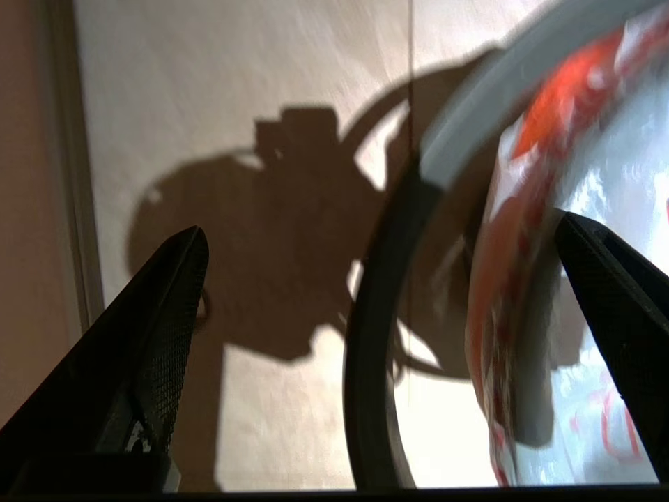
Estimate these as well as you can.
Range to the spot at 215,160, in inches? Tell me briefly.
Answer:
Somewhere near 17.4 inches.
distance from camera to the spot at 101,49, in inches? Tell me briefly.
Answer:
18.3 inches from the camera.
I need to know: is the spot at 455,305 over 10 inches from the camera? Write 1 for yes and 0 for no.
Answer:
1
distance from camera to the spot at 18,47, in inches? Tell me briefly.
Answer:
16.0 inches from the camera.
